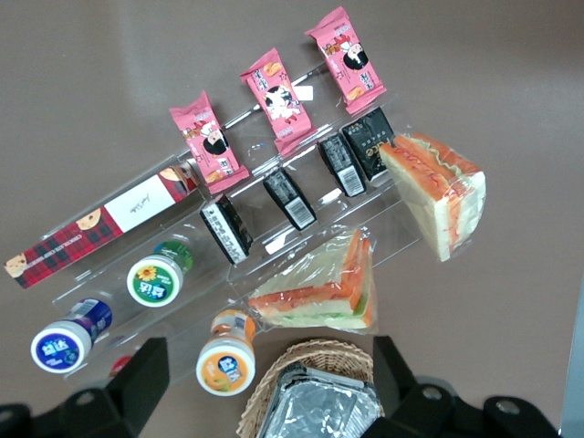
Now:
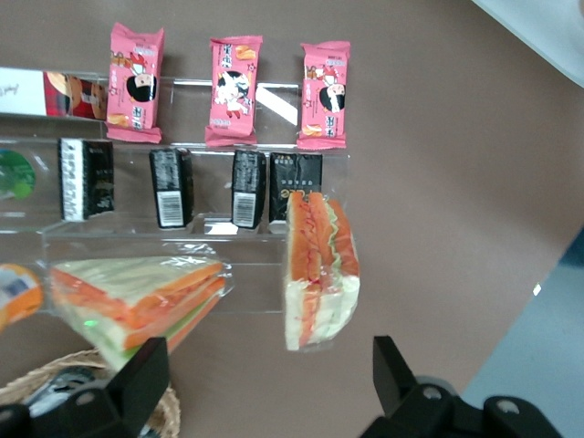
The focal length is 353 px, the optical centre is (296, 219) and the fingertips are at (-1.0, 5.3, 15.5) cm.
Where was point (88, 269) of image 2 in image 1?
[279, 283]
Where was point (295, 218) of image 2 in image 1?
[399, 162]
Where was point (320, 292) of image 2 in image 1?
[460, 198]
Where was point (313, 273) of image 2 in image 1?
[446, 188]
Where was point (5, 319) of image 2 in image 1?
[249, 344]
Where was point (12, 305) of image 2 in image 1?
[246, 334]
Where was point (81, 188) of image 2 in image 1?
[233, 235]
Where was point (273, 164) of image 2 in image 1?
[348, 136]
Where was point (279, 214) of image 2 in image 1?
[374, 170]
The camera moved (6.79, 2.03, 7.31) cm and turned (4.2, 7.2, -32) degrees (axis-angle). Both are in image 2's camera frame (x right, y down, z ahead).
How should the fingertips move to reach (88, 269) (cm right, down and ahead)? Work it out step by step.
Match in image 1: (279, 283)
Lens distortion: small
With the camera's turn undone = (279, 283) rotated by (-4.2, -7.2, 32) degrees = (196, 279)
Parallax in x = 196 - 88 = 108 px
Pixels from centre = 196 - 296 = -100 px
Depth = (focal length · move right - pixels from centre · move ahead) / parallax = (353 · 6.79 - (-100) · 7.31) / 108 = (2396.87 - (-731)) / 108 = 3127.87 / 108 = 29.0 cm
Right of the camera ≈ -17.3 cm
Down from the camera ≈ 4.2 cm
From the fingertips = (right, down, depth) - fingertips = (-17.3, 4.2, 29.0) - (-1.0, 5.3, 15.5) = (-16.3, -1.1, 13.5) cm
Would closing now pinch that exact spot? no
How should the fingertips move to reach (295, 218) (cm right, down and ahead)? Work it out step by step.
Match in image 1: (399, 162)
Lens distortion: small
With the camera's turn undone = (399, 162) rotated by (-4.2, -7.2, 32) degrees = (361, 237)
Parallax in x = 361 - 295 = 66 px
Pixels from centre = 361 - 296 = 65 px
Depth = (focal length · move right - pixels from centre · move ahead) / parallax = (353 · 6.79 - 65 · 7.31) / 66 = (2396.87 - 475.15) / 66 = 1921.72 / 66 = 29.1 cm
Right of the camera = (x - centre x) · depth / focal length = (295 - 296) · 29.1 / 353 = -0.1 cm
Down from the camera = (y - centre y) · depth / focal length = (218 - 219) · 29.1 / 353 = -0.1 cm
From the fingertips = (right, down, depth) - fingertips = (-0.1, -0.1, 29.1) - (-1.0, 5.3, 15.5) = (0.9, -5.4, 13.6) cm
Would closing now pinch that exact spot? no
